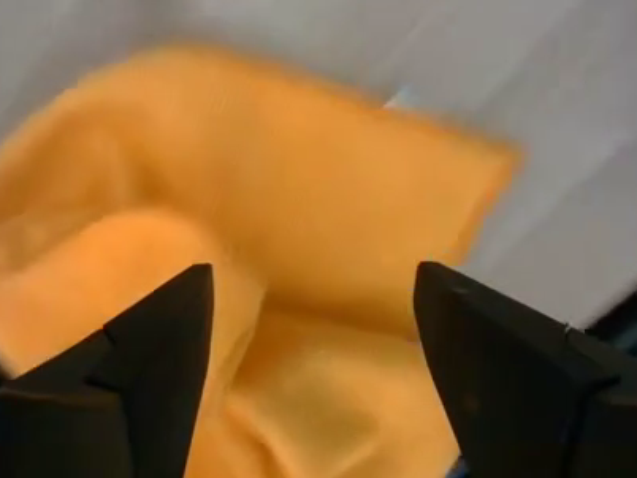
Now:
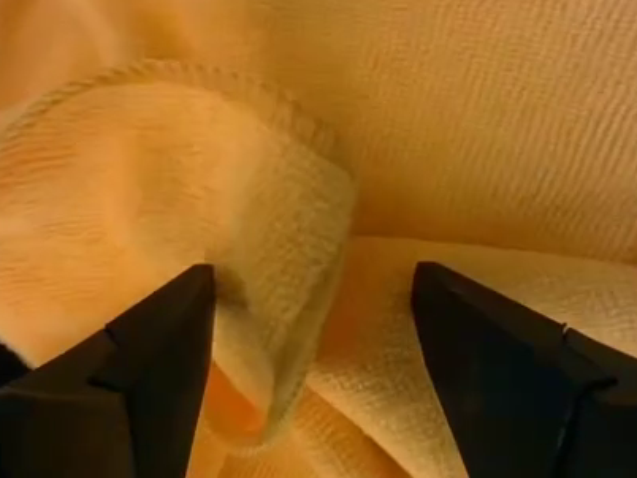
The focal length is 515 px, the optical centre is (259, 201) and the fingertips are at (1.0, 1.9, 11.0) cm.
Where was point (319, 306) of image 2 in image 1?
[234, 358]
